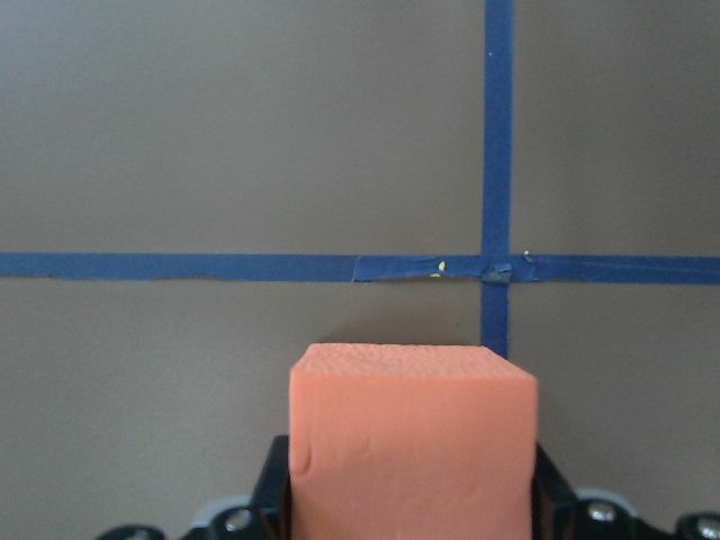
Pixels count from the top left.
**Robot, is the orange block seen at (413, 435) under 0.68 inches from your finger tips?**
No.

